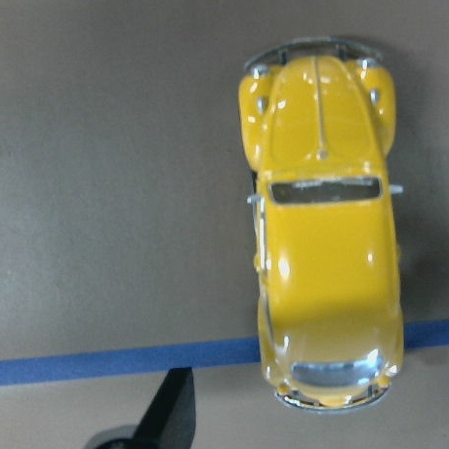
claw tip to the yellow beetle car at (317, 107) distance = 9.4 centimetres
